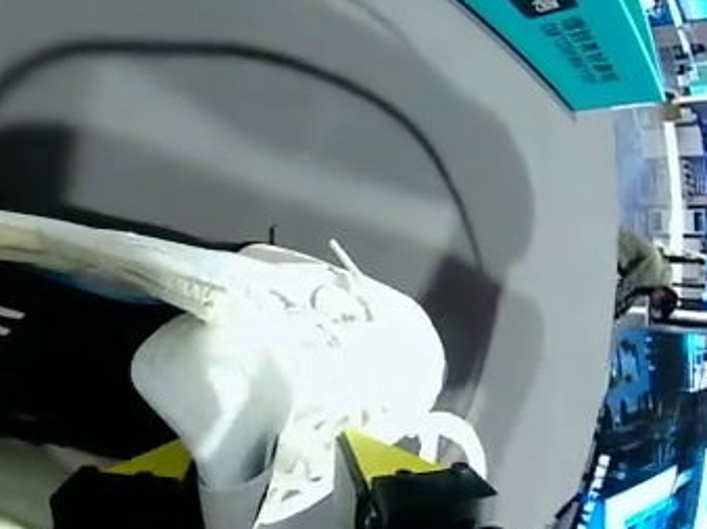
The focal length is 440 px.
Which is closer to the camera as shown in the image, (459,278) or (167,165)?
(167,165)

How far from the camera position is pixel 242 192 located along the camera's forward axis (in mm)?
208

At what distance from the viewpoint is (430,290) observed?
0.308 meters

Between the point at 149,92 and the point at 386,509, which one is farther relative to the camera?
the point at 149,92

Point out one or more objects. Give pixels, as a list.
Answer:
- white tongue (247,407)

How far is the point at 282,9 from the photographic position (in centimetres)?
22.0

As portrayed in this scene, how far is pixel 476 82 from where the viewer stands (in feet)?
1.160

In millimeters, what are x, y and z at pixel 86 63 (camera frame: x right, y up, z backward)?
(-111, 89, -151)

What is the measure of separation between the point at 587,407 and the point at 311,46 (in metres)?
0.660

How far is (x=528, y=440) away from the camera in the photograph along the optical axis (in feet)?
1.501

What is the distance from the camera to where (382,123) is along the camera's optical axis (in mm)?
273

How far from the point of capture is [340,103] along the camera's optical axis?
0.249 m

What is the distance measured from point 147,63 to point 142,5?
3.2cm

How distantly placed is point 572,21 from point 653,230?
13.893ft

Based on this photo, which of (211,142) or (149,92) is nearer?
(149,92)

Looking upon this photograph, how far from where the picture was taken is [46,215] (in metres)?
0.145

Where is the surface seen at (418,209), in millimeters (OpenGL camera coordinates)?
(44, 37, -297)

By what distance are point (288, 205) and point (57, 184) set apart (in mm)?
115
